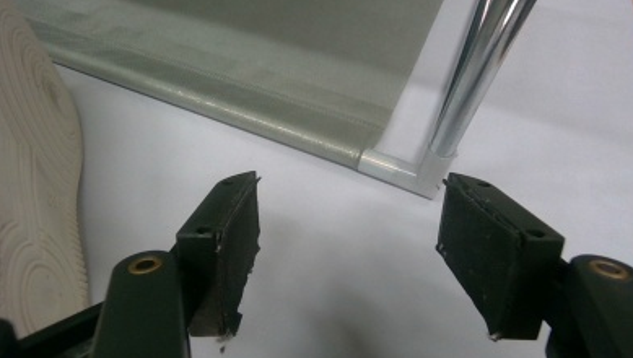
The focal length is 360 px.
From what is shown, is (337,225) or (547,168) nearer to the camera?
(337,225)

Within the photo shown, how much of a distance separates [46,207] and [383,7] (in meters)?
0.228

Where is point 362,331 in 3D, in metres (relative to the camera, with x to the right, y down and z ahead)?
(0.016, 0.053, 0.122)

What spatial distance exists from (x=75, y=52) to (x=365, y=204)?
0.607 feet

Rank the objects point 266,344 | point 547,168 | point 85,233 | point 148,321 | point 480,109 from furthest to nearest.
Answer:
point 480,109 → point 547,168 → point 85,233 → point 266,344 → point 148,321

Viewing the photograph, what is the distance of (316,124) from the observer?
0.567 ft

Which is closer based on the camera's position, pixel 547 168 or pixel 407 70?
pixel 547 168

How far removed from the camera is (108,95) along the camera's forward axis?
0.617ft

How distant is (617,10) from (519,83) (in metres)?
0.135

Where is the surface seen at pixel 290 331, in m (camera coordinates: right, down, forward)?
(-0.009, 0.053, 0.121)

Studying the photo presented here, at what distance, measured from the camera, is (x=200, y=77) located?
7.63 inches

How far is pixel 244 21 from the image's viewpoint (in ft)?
0.750

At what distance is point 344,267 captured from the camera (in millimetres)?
136

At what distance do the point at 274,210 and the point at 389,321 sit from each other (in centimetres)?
6.3

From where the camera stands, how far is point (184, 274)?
69 millimetres

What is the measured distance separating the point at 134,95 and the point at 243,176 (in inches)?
5.10

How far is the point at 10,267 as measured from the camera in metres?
0.085

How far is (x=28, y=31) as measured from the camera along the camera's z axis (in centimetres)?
14.2

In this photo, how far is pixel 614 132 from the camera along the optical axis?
185 mm

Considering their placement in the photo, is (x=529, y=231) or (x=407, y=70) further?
(x=407, y=70)

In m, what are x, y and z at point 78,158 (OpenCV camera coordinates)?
(-0.106, -0.009, 0.156)

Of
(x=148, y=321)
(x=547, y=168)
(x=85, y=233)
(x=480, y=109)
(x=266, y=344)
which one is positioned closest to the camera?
(x=148, y=321)

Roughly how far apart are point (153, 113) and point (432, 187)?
0.142 m
